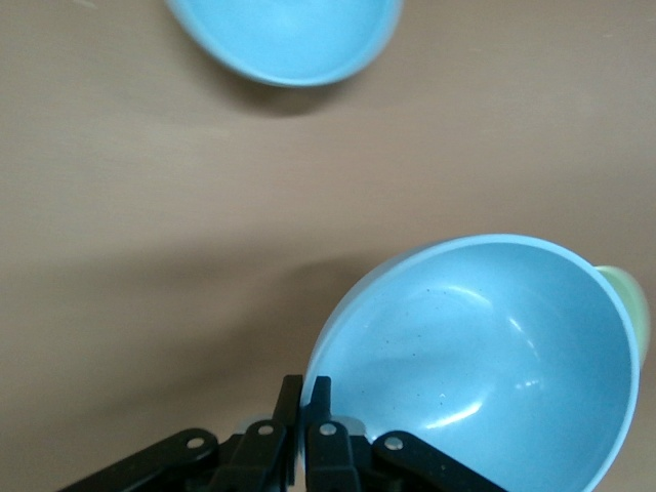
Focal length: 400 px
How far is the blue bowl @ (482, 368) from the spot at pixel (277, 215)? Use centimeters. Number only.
16.2
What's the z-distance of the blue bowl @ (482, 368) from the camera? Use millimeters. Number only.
182
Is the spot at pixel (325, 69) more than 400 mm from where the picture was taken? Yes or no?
no
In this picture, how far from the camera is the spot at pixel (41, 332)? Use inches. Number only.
9.3
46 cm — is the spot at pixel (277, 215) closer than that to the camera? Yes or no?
yes
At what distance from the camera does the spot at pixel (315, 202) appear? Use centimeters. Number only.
28.3
